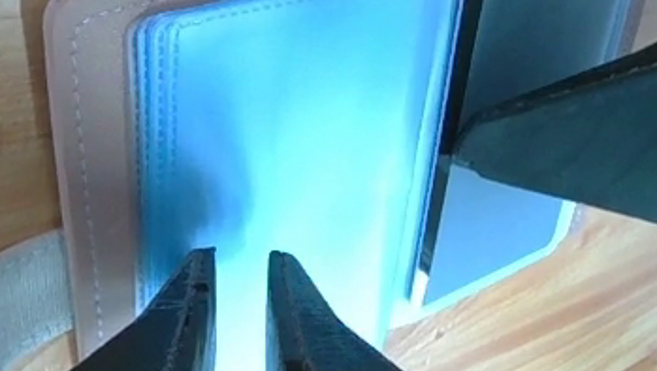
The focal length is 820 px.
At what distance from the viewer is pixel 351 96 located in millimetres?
159

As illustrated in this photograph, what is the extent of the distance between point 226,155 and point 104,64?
31 mm

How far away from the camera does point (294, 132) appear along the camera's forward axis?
15.4cm

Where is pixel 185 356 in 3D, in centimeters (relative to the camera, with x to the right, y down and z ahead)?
(-1.7, 2.0, 9.4)

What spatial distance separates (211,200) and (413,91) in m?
0.049

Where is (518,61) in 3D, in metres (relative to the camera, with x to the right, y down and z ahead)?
(0.041, -0.027, 0.184)

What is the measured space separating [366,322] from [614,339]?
0.182m

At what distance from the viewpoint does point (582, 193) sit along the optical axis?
0.617ft

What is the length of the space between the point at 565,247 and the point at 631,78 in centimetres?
11.2

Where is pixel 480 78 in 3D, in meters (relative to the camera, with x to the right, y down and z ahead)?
(0.032, -0.023, 0.178)

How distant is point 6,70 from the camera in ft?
0.374

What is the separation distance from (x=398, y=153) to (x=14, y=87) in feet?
0.280

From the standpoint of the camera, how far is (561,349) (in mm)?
309

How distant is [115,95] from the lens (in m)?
0.126

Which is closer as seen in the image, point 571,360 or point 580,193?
point 580,193

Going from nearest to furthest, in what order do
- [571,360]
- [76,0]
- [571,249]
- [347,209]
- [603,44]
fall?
[76,0]
[347,209]
[603,44]
[571,249]
[571,360]

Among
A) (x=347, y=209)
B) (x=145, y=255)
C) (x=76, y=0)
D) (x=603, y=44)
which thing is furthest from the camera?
(x=603, y=44)

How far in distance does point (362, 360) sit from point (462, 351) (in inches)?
6.55

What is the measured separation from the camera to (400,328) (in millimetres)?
224

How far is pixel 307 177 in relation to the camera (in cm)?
16.1

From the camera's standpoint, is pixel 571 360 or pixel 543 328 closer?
pixel 543 328

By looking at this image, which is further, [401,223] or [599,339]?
[599,339]

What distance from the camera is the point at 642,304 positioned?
344 mm
